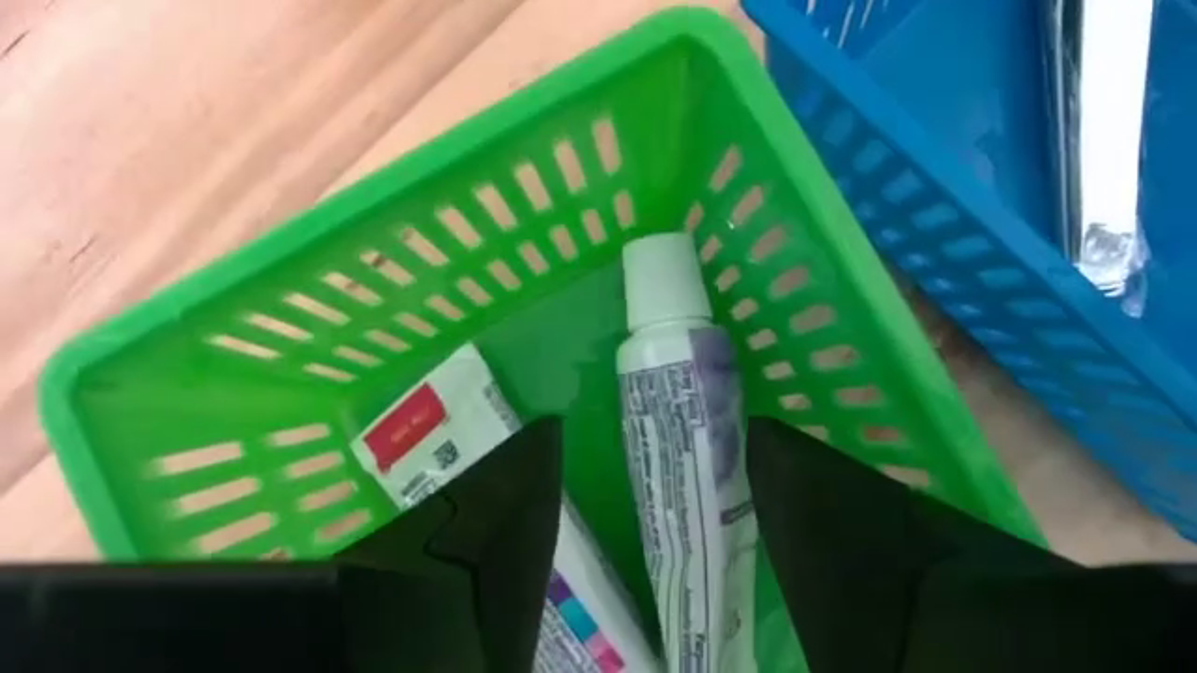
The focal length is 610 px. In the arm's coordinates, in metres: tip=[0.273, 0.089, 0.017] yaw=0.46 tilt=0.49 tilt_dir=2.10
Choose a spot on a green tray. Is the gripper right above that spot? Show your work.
Green tray: at (214, 395)
Spot straight below the gripper: (659, 447)
Error right in the image ≈ -0.079 m
Error up in the image ≈ 0.010 m
Image right, in the arm's axes = (cos(yaw), sin(yaw)) = (cos(0.46), sin(0.46)) = (0.896, 0.444)
Image up, in the arm's axes = (-sin(yaw), cos(yaw)) = (-0.444, 0.896)
Move = error right × image right + error up × image up = -0.079 × (0.896, 0.444) + 0.010 × (-0.444, 0.896) = (-0.075, -0.026) m
Goal = tip + move = (0.273, 0.089) + (-0.075, -0.026) = (0.198, 0.063) m
Length of the move = √((-0.075)² + (-0.026)²) = 0.079 m
Lined up (within 0.02 m)? 0.079 ≥ 0.02, so no
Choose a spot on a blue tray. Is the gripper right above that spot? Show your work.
Blue tray: at (908, 75)
Spot straight below the gripper: (659, 447)
Error right in the image ≈ 0.059 m
Error up in the image ≈ 0.083 m
Image right, in the arm's axes = (cos(yaw), sin(yaw)) = (cos(0.46), sin(0.46)) = (0.896, 0.444)
Image up, in the arm's axes = (-sin(yaw), cos(yaw)) = (-0.444, 0.896)
Move = error right × image right + error up × image up = 0.059 × (0.896, 0.444) + 0.083 × (-0.444, 0.896) = (0.016, 0.101) m
Goal = tip + move = (0.273, 0.089) + (0.016, 0.101) = (0.289, 0.190) m
Length of the move = √(0.016² + 0.101²) = 0.102 m
Lined up (within 0.02 m)? 0.102 ≥ 0.02, so no
